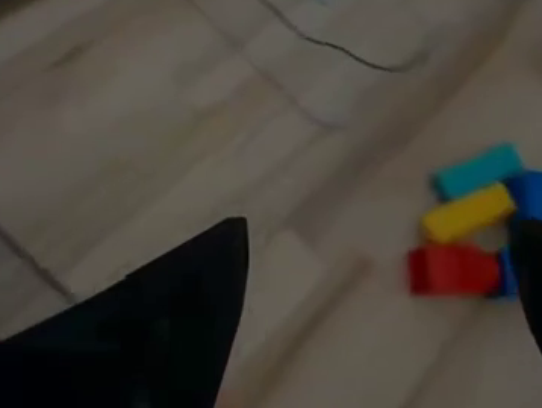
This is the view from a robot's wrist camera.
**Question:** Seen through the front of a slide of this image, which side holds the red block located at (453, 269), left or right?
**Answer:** Right

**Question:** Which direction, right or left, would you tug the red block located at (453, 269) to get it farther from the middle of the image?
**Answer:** Right

